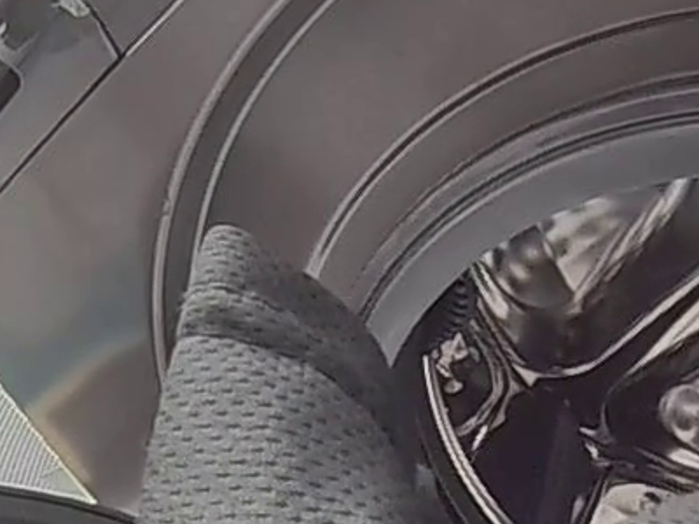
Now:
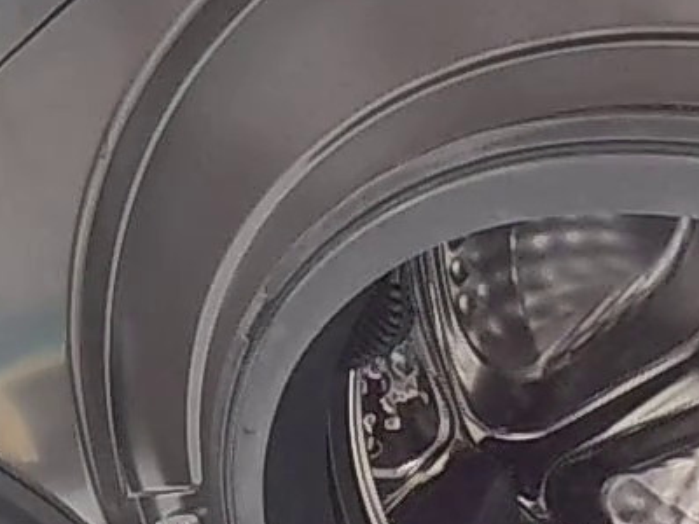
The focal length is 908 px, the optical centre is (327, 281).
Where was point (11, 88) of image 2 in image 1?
[56, 163]
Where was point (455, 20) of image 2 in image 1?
[488, 31]
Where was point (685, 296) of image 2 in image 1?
out of view
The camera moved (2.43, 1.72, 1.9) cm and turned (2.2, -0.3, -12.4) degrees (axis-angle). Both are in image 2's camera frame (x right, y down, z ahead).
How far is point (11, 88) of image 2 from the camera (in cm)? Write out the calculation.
Match in image 1: (56, 163)
Lens distortion: too large to triangulate
Depth by eye ≈ 30.7 cm
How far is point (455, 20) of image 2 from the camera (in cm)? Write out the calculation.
Match in image 1: (488, 31)
Lens distortion: too large to triangulate
Depth by eye ≈ 21.3 cm
